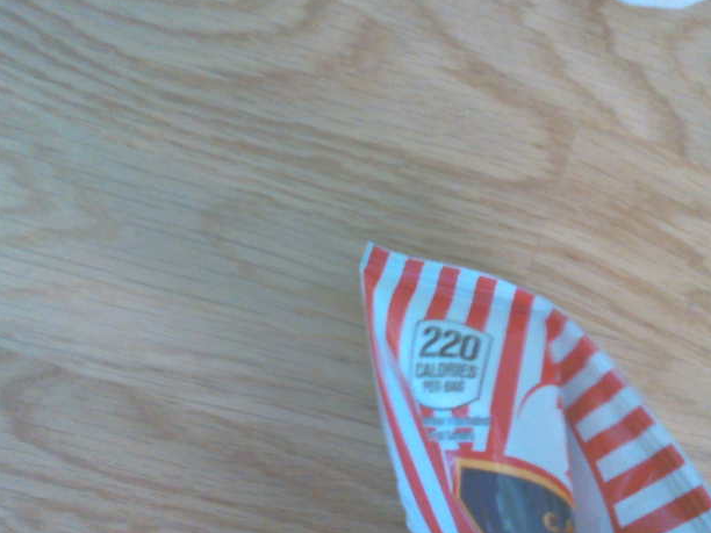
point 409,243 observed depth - 6.7 inches.
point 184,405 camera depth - 6.3 inches.
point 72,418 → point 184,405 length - 0.9 inches.
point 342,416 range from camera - 6.6 inches.
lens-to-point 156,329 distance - 6.3 inches.
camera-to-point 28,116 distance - 6.1 inches.
